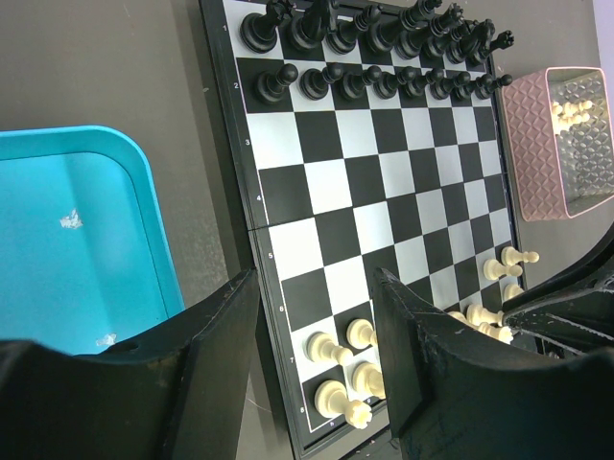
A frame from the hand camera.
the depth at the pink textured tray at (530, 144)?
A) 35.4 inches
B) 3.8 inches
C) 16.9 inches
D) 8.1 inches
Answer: C
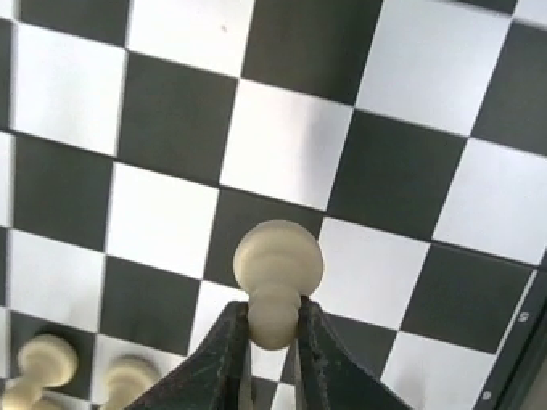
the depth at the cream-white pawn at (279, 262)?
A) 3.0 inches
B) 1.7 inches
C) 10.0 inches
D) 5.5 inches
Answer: D
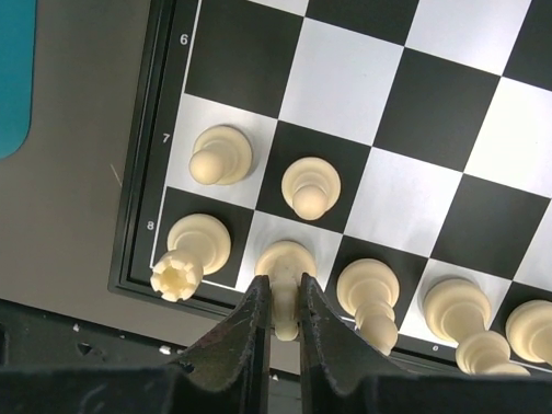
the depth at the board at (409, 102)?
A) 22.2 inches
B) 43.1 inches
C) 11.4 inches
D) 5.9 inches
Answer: D
